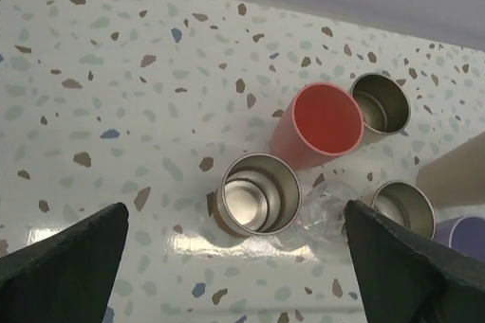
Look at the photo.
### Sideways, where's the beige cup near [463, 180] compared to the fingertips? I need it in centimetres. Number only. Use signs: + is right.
24.2

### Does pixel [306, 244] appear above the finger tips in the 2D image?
no

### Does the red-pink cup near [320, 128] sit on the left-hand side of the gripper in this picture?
no

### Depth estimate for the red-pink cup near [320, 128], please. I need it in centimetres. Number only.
43.3

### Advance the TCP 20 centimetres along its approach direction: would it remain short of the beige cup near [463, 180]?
no

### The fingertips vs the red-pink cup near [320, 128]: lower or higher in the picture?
lower

